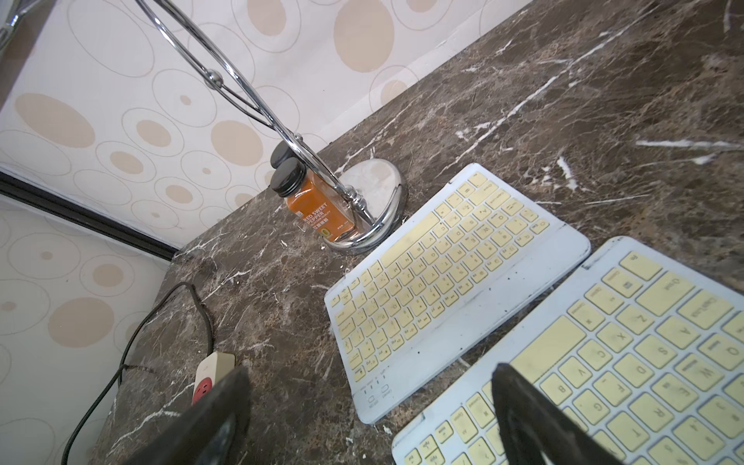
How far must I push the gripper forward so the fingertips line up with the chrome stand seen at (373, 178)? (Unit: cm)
29.9 cm

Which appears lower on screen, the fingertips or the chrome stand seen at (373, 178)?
the fingertips

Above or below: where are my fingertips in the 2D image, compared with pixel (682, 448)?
above

